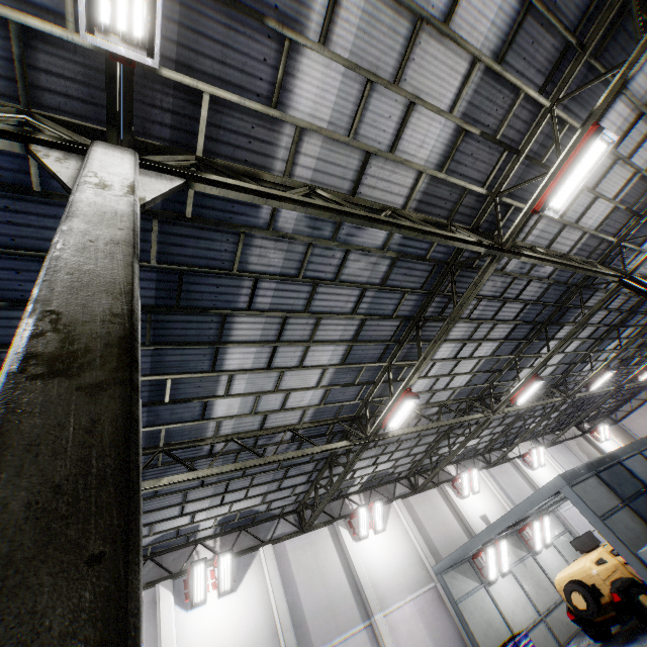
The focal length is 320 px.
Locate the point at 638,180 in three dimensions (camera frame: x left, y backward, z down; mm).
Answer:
(-9597, -9859, -4360)

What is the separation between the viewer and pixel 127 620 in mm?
791

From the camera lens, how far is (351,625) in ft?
44.0

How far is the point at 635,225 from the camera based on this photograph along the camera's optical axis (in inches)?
441

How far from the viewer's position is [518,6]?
537 cm

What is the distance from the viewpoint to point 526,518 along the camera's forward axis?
41.6 feet

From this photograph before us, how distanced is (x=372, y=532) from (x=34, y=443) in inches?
756

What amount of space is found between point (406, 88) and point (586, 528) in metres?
29.3

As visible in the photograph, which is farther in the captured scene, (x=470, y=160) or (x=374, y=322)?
(x=374, y=322)

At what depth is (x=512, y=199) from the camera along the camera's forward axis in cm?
814

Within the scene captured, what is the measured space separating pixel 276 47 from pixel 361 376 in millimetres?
8650

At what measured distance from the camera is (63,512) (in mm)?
905

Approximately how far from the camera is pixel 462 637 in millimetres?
14430

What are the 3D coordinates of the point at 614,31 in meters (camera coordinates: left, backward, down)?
(-5.63, -6.27, -5.65)

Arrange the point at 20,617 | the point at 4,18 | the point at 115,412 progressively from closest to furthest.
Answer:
the point at 20,617, the point at 115,412, the point at 4,18

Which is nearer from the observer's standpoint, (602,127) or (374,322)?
(602,127)

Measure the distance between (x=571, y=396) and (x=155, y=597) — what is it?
23.0m

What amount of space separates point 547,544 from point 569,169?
1975cm

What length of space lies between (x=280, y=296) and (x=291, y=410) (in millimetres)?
4552

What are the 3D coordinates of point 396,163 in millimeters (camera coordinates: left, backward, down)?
(-1432, -6320, -3131)

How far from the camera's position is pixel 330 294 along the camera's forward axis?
786cm

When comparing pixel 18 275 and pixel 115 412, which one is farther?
pixel 18 275

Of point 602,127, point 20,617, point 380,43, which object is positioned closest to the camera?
point 20,617
